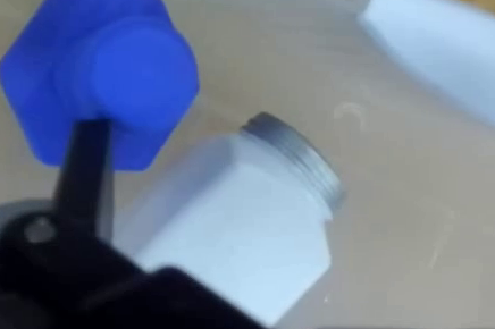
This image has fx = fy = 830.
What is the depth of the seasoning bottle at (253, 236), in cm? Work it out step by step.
Real size ≈ 4.2 cm
Edge pixels: (179, 161), (307, 290)
Apparent size = √((307 − 179)² + (290 − 161)²) = 182 px
Depth = focal length × real size ÷ apparent size = 830 × 4.2 ÷ 182 = 19.2 cm
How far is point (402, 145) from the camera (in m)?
0.240
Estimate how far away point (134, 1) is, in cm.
16.7
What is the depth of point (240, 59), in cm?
21.9
